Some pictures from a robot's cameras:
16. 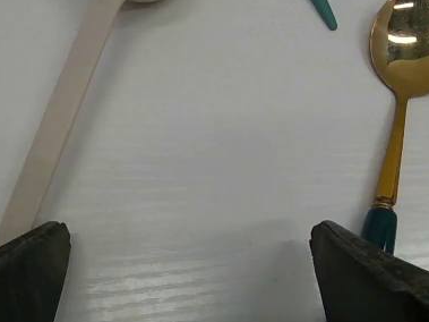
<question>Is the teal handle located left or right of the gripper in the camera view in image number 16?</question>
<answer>Right.</answer>
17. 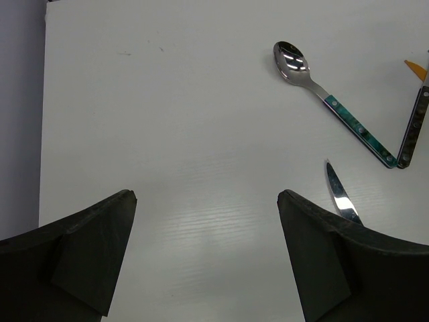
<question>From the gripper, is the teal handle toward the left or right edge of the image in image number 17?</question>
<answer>Right.</answer>
